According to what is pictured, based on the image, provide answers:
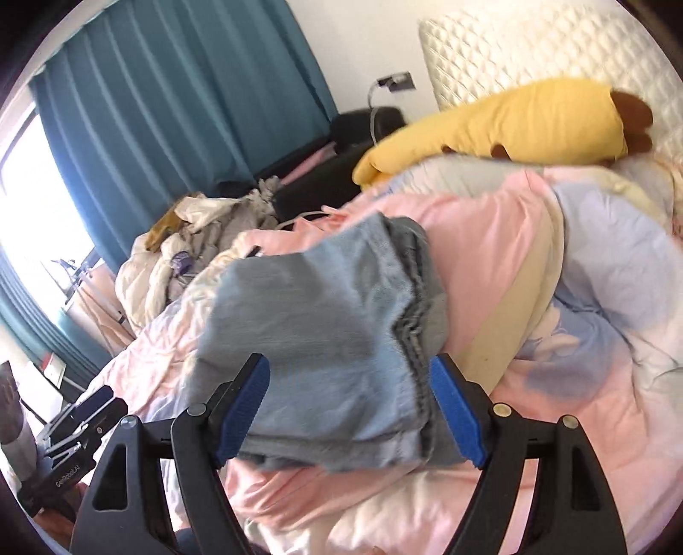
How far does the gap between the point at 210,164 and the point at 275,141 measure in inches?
16.19

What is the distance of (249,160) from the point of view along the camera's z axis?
134.2 cm

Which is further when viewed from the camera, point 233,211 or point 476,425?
point 233,211

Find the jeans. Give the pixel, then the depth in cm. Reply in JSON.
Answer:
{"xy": [319, 340], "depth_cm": 27.2}

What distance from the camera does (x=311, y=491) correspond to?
21.6 cm

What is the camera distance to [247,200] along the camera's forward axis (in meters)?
1.10

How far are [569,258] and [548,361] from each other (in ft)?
0.43

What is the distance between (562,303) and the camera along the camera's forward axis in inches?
9.34

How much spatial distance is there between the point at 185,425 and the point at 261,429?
0.586 ft

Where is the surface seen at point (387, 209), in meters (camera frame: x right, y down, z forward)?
(0.057, -0.111, 0.359)

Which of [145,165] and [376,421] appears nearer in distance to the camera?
[376,421]

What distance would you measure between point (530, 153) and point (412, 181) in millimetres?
309

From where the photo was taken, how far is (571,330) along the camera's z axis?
0.689 ft

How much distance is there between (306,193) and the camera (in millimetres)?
923

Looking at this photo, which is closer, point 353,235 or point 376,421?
point 376,421

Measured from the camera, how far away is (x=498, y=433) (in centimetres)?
6.2

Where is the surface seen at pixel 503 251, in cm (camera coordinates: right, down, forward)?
(16.4, -3.8, 23.9)

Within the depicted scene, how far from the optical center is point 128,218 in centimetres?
109.3
